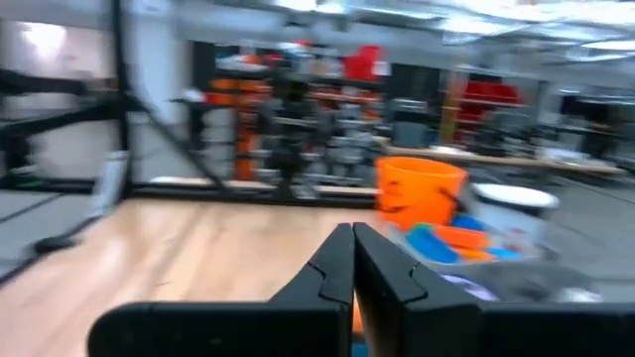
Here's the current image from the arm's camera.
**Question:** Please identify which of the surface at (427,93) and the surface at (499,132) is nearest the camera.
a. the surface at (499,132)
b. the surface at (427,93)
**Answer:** a

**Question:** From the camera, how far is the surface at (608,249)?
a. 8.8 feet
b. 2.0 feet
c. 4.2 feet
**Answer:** a

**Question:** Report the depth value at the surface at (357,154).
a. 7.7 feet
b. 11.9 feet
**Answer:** a

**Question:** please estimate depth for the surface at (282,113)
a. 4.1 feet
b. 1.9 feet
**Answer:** b

